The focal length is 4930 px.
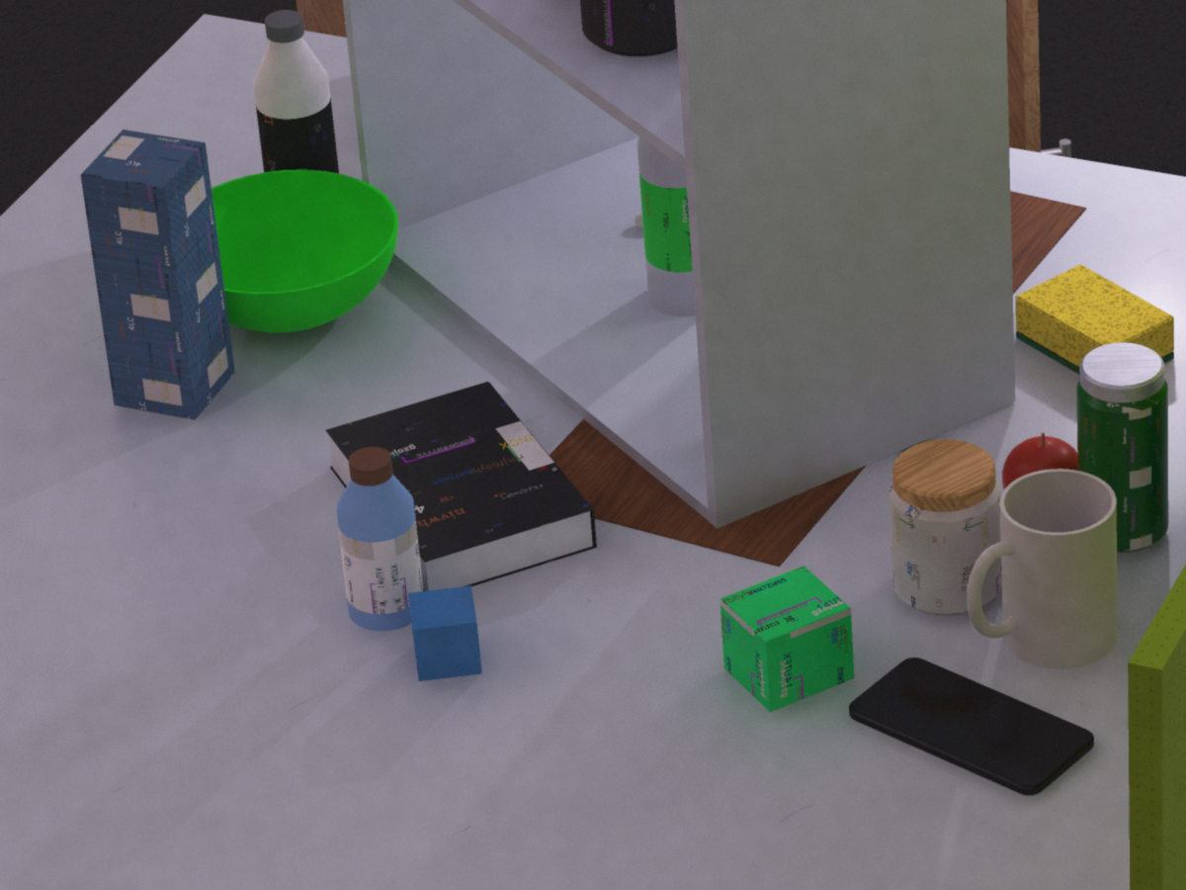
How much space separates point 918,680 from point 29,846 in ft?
2.027

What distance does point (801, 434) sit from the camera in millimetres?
3579

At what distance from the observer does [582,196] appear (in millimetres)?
3954

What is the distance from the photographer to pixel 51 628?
353.0 centimetres

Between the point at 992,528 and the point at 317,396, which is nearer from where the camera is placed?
the point at 992,528

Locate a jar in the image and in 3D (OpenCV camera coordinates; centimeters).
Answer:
(943, 524), at (24.3, 5.5, 341.9)

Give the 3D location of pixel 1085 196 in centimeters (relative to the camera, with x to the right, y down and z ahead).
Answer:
(39.2, -19.8, 392.5)

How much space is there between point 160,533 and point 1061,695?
27.15 inches

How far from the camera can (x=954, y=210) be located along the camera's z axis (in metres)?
3.561

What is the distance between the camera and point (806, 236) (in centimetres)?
349.4

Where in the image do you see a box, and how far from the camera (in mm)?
(787, 638), 3364 mm

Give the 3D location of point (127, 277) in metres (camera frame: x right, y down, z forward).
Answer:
(-0.348, -0.125, 3.690)

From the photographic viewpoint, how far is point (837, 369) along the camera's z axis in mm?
3569

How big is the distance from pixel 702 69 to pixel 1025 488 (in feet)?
1.199

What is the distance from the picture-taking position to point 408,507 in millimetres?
3463

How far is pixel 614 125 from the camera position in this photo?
13.141 feet

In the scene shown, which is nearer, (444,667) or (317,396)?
(444,667)

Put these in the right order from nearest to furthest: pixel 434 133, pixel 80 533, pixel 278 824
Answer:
pixel 278 824 < pixel 80 533 < pixel 434 133

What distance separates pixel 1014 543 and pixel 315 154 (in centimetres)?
80.6
